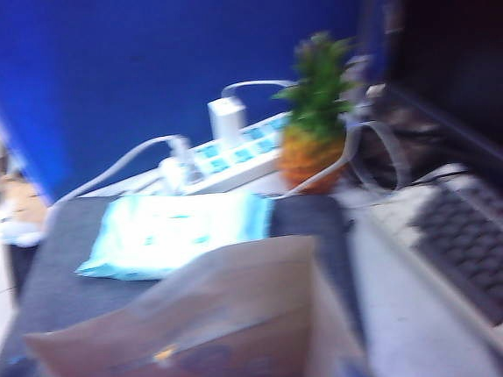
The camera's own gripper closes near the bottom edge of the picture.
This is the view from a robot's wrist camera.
the bag seen at (206, 334) distance along gripper axis - 10.1 centimetres
